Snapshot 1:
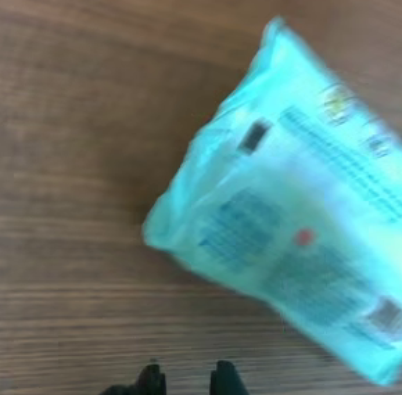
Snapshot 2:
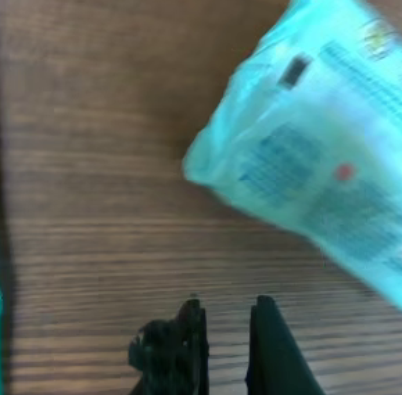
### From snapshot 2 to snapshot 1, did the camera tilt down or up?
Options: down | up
up

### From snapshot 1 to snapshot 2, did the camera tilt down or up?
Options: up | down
down

